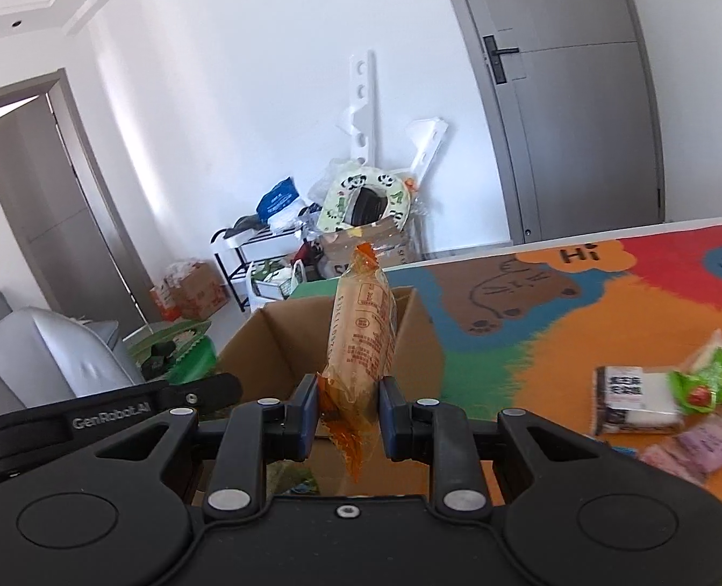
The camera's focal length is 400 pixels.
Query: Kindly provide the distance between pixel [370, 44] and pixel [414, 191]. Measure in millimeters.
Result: around 743 millimeters
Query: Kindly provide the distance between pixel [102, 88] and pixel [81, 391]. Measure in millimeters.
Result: around 2379 millimeters
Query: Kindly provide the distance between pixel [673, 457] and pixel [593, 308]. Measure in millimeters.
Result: around 215 millimeters
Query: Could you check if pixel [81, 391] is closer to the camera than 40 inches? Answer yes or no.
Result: yes
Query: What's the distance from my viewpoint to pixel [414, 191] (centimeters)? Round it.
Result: around 165 centimeters
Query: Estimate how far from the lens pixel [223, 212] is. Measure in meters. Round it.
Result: around 2.31 meters
